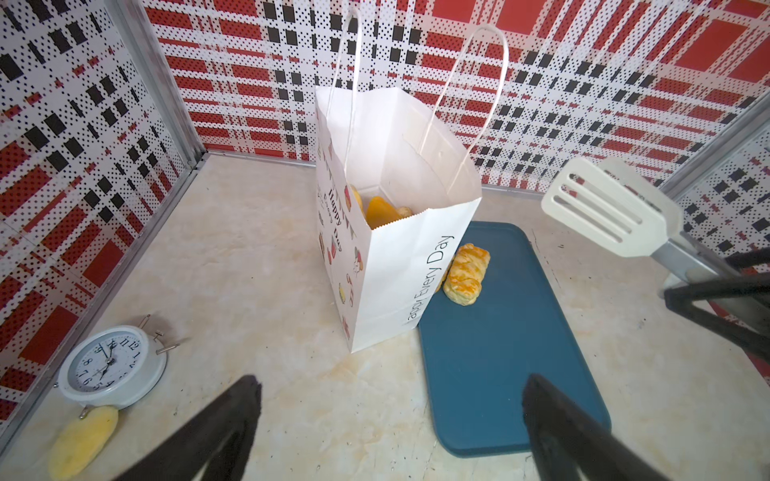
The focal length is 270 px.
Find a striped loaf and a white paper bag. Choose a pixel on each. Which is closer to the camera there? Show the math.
Striped loaf: at (465, 273), depth ≈ 46.3 cm
White paper bag: at (400, 275), depth ≈ 27.9 cm
Compare the depths: 27.9 < 46.3
Answer: white paper bag
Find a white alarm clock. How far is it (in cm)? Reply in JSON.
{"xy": [110, 366], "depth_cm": 32.3}
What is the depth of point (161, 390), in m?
0.347
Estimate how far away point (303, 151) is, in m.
0.668
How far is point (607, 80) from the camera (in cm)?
54.2
